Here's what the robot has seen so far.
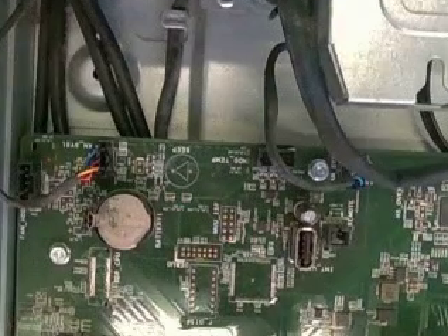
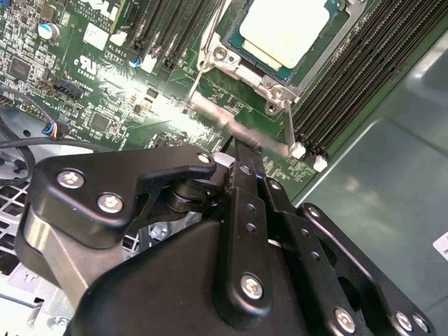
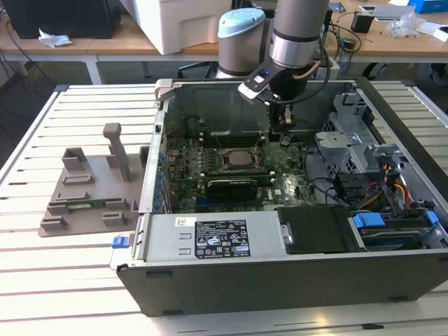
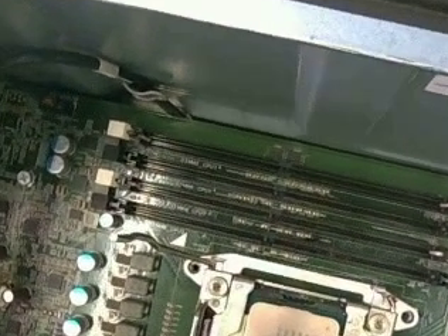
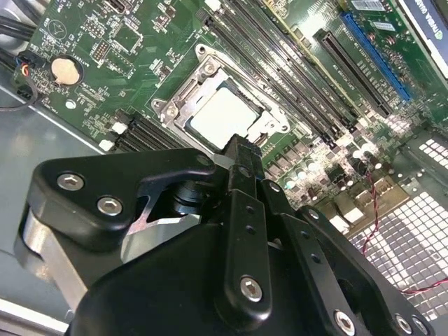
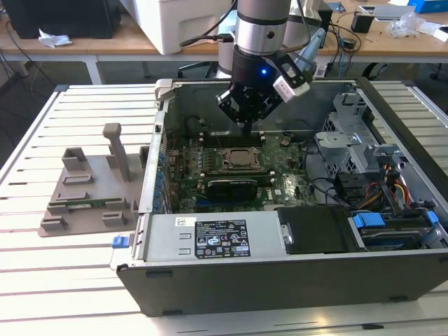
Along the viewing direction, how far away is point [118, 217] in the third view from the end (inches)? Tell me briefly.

It's 9.7 inches away.

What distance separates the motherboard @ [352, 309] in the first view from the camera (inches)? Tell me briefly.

That's 8.4 inches.

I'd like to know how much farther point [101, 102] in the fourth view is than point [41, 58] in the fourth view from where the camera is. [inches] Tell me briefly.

It's 2.3 inches deeper.

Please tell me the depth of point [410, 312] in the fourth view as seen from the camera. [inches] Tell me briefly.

Somewhere near 9.1 inches.

